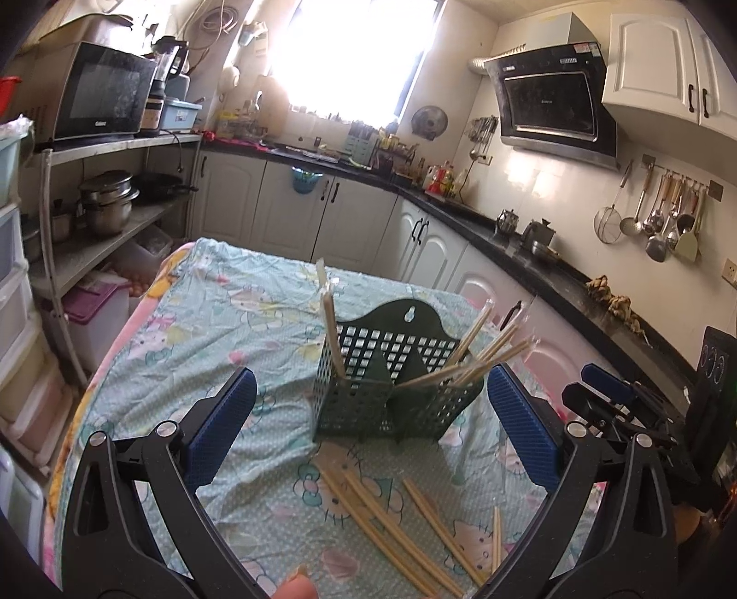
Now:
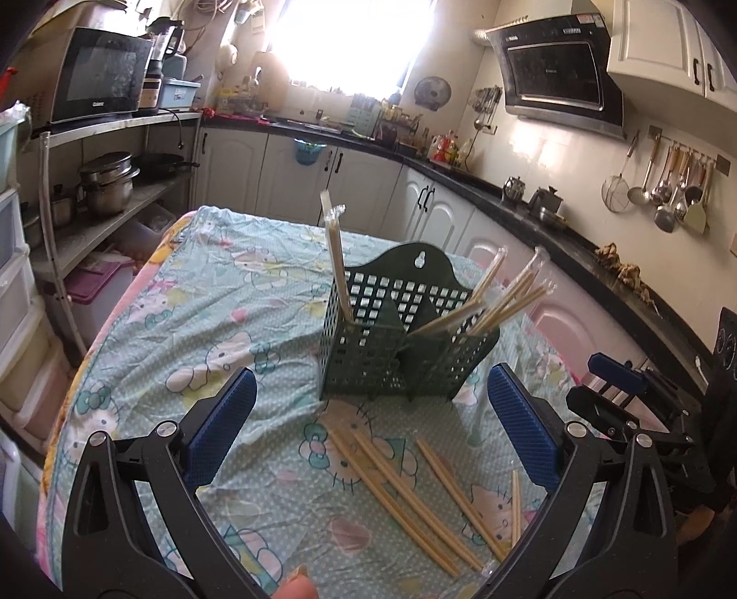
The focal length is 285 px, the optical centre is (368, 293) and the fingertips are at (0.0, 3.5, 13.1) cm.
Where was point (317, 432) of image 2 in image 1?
[310, 472]
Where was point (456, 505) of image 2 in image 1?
[439, 539]
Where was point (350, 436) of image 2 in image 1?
[341, 476]
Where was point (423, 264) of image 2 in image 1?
[412, 318]
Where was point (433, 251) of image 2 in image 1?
[422, 306]
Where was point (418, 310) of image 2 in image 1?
[407, 359]
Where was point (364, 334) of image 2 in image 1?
[354, 387]
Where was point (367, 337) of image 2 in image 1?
[358, 388]
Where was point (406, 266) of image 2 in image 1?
[396, 320]
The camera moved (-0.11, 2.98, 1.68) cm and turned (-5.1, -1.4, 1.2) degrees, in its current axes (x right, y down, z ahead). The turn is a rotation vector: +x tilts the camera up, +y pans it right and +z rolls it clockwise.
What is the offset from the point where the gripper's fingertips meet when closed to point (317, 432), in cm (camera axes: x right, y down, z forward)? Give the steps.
Match in image 1: (310, 472)
Lens distortion: too large to triangulate
Estimated depth ≈ 24.7 cm
Right of the camera ≈ -4.9 cm
Down from the camera ≈ 13.3 cm
From the fingertips = (right, down, depth) - fingertips = (-4.9, 13.3, 24.7) - (0.0, 3.5, 13.1) = (-4.9, 9.8, 11.6) cm
Would the fingertips close on that exact spot? no
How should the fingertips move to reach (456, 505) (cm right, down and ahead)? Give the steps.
Match in image 1: (439, 539)
Lens distortion: too large to triangulate
Estimated depth ≈ 20.9 cm
Right of the camera ≈ 8.5 cm
Down from the camera ≈ 20.6 cm
From the fingertips = (right, down, depth) - fingertips = (8.5, 20.6, 20.9) - (0.0, 3.5, 13.1) = (8.5, 17.1, 7.8) cm
Would the fingertips close on that exact spot? no
